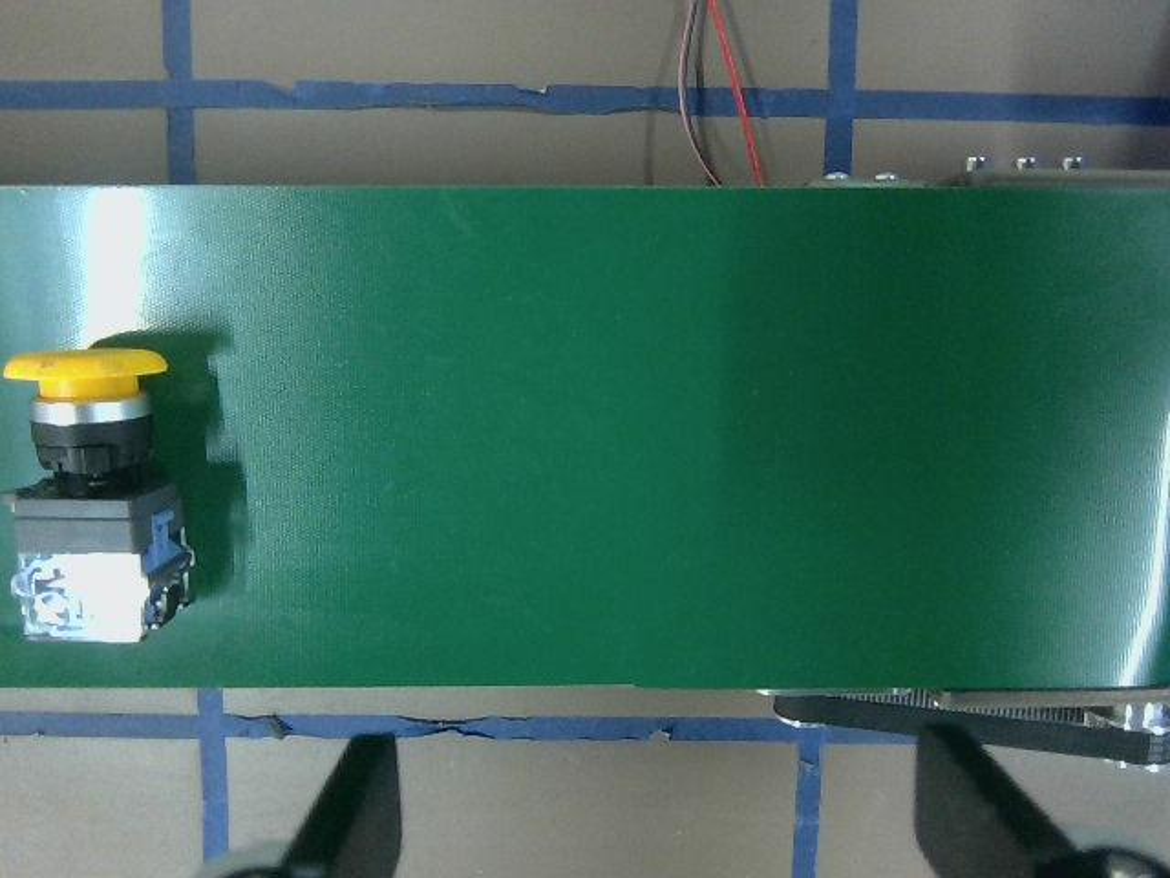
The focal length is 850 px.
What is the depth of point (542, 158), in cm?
30.6
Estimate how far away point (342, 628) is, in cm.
25.6
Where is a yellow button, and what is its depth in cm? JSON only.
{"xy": [90, 494], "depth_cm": 23.1}
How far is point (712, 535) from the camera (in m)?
0.26
